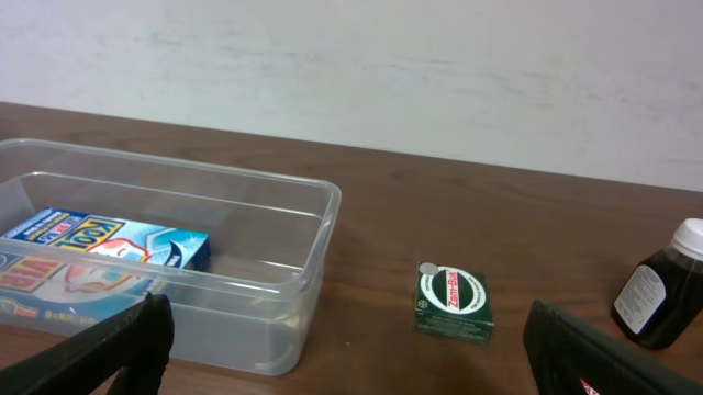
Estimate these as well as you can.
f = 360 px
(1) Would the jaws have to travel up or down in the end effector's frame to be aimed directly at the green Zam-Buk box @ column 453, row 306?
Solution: down
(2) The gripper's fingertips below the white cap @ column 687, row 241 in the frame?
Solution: yes
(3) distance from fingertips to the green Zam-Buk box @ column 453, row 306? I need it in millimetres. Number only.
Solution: 221
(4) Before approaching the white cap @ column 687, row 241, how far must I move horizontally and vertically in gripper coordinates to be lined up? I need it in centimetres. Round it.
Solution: right: 25, down: 7
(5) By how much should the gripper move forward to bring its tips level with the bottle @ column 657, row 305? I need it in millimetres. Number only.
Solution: 151
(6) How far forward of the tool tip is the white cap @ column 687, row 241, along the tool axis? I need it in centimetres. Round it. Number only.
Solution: 16
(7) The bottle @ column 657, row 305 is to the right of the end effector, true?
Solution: yes
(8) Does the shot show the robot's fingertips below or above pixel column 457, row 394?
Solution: above
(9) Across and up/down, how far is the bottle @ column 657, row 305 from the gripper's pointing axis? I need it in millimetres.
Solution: right: 247, down: 127
